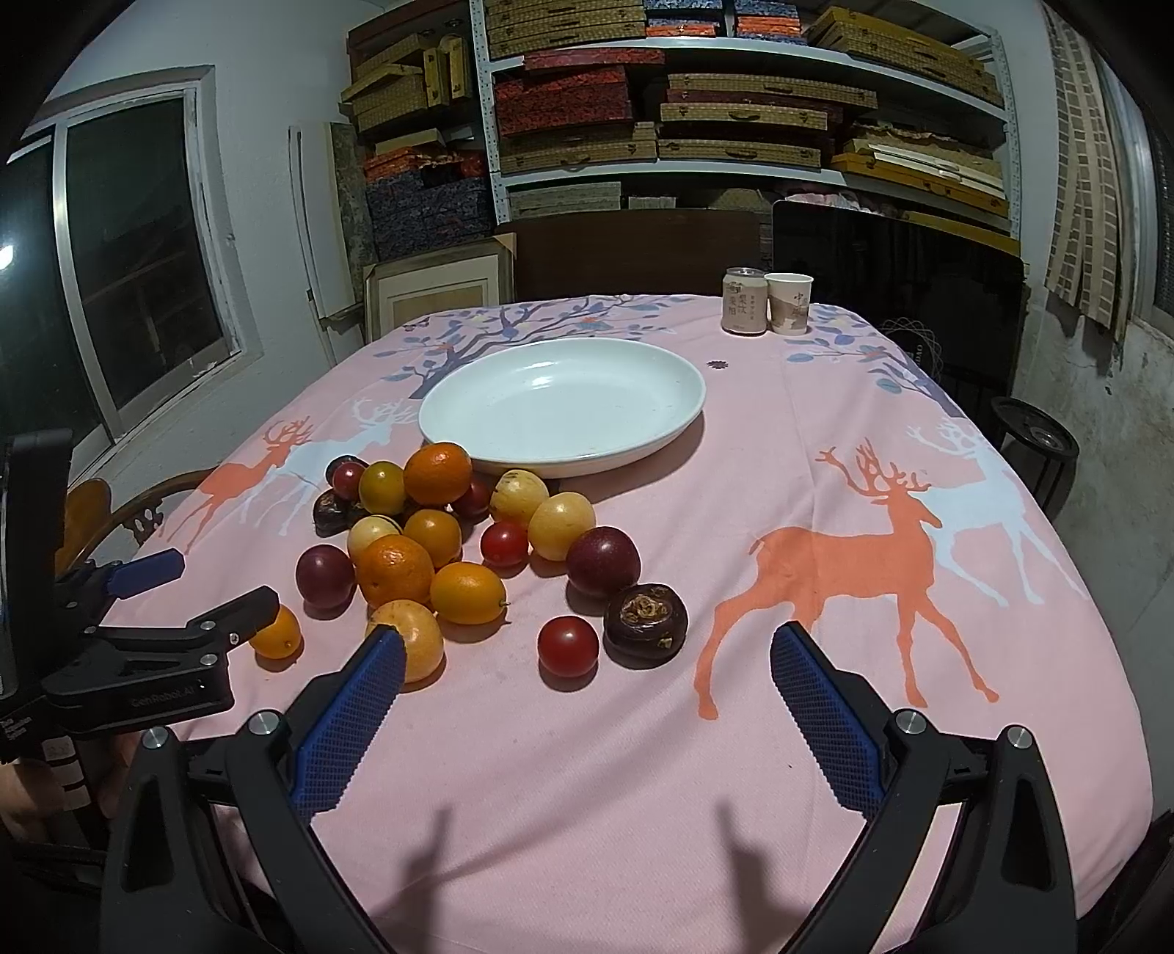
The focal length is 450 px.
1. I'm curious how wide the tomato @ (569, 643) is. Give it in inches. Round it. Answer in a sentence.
Side to side, the width of the tomato @ (569, 643) is about 1 inch.
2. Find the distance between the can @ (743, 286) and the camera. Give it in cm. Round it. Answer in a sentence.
The can @ (743, 286) is at a depth of 54 centimeters.
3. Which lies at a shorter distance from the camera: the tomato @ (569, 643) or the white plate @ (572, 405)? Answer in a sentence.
Checking the tomato @ (569, 643) against the white plate @ (572, 405), the one with less depth is the tomato.
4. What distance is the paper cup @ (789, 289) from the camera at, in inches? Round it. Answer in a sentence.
Relative to the camera, the paper cup @ (789, 289) sits at a depth of 21 inches.
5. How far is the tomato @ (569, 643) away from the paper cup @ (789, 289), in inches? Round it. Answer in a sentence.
A string stretched from the tomato @ (569, 643) to the paper cup @ (789, 289) would measure 22 inches.
